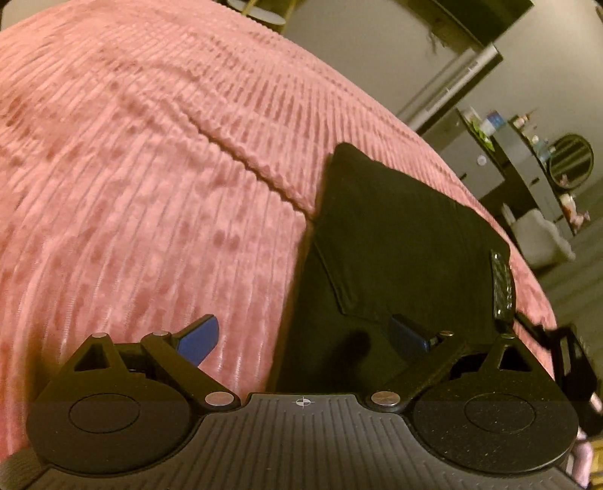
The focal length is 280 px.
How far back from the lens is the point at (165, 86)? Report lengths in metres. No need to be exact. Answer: Depth: 0.23 m.
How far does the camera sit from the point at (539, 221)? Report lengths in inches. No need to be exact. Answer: About 45 in from the camera.
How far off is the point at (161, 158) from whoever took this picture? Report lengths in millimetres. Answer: Close to 191 mm.
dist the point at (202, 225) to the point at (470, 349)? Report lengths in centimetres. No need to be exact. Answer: 17 cm
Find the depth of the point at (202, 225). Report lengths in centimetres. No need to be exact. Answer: Depth: 19 cm.
